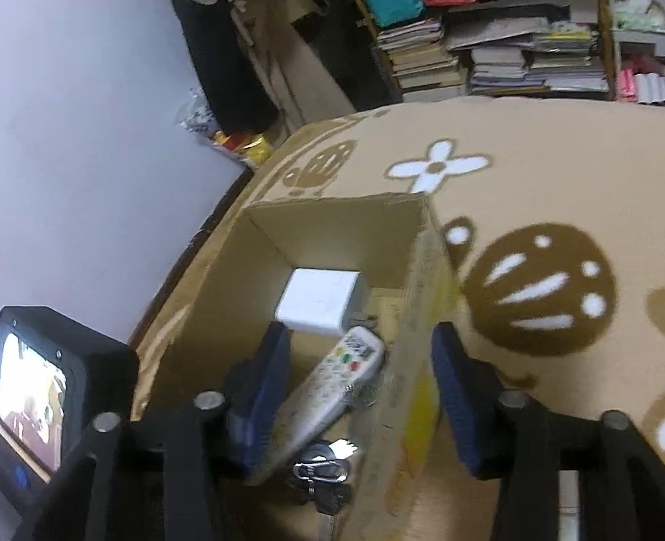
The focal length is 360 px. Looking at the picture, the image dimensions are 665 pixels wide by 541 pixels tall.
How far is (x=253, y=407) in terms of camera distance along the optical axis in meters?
0.078

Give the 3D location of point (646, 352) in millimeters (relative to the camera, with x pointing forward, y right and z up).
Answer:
(168, 206, -62)

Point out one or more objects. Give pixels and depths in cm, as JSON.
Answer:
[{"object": "beige patterned blanket", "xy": [594, 177], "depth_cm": 25.6}, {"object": "white remote", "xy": [337, 387], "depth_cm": 23.7}, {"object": "open cardboard box", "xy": [257, 277], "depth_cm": 27.7}, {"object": "white block", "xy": [317, 297], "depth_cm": 28.6}, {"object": "shelf", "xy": [479, 25], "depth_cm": 78.9}]

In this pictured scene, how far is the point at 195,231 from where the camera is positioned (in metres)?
1.257

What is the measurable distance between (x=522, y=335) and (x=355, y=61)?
110.7 cm

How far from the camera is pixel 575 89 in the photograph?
756 millimetres

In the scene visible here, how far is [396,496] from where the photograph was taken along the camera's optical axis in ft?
0.539

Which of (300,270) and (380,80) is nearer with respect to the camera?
(300,270)

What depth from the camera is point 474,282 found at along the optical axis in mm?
264

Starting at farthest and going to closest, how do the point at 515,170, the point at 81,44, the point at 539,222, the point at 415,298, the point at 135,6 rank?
1. the point at 135,6
2. the point at 81,44
3. the point at 515,170
4. the point at 539,222
5. the point at 415,298

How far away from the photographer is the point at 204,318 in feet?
0.771

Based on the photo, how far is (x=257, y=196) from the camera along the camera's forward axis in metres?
0.525

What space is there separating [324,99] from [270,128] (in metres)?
0.199

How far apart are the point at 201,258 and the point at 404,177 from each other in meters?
0.307

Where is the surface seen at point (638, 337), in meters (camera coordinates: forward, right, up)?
(0.176, 0.205, -0.052)

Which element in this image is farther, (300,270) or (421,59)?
(421,59)

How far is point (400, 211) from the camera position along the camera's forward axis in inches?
8.06

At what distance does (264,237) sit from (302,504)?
20.6cm
